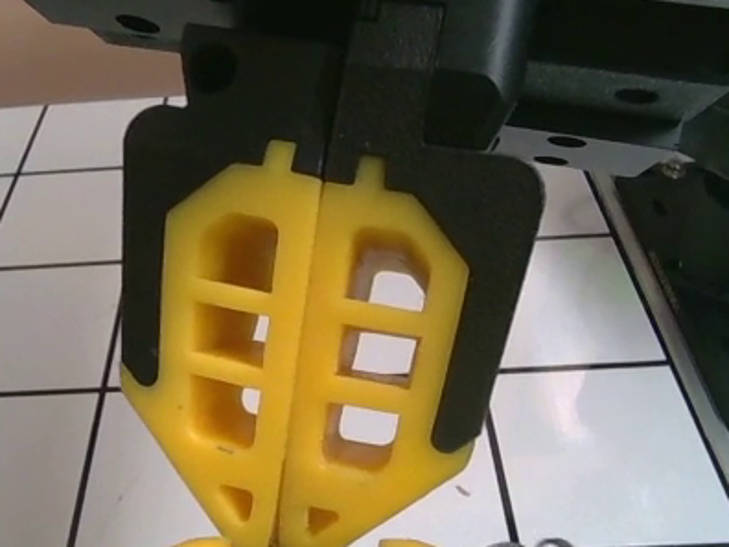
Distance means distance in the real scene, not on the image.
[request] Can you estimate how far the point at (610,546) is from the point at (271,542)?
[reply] 25.9 centimetres.
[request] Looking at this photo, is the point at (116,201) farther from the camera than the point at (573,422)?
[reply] Yes.
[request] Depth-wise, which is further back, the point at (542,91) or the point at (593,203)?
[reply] The point at (593,203).
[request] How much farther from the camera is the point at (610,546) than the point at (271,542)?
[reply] 21.6 centimetres.
